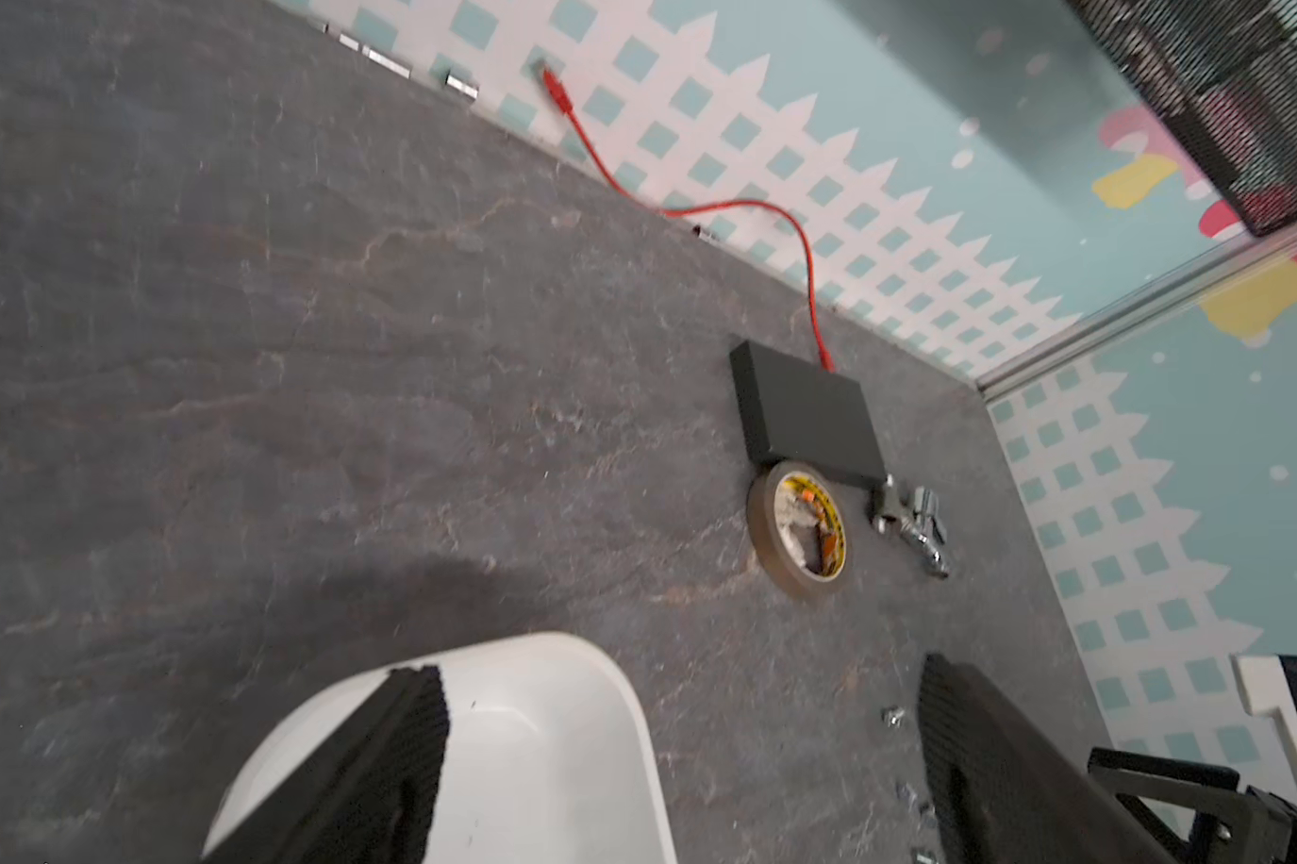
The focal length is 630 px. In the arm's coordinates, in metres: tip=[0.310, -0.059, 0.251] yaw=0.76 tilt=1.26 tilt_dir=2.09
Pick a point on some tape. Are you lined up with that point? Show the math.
Tape: at (793, 513)
Where the gripper would land if lowered vertically: (301, 840)
Error right in the picture ≈ 0.289 m
Error up in the picture ≈ 0.211 m
Picture right, in the arm's axes = (cos(yaw), sin(yaw)) = (cos(0.76), sin(0.76)) = (0.725, 0.689)
Picture up, in the arm's axes = (-sin(yaw), cos(yaw)) = (-0.689, 0.725)
Move = error right · picture right + error up · picture up = 0.289 · (0.725, 0.689) + 0.211 · (-0.689, 0.725) = (0.064, 0.352) m
Target = tip + move = (0.310, -0.059) + (0.064, 0.352) = (0.374, 0.293) m
Length of the move = √(0.064² + 0.352²) = 0.358 m
Lined up (within 0.02 m)? 0.358 ≥ 0.02, so no
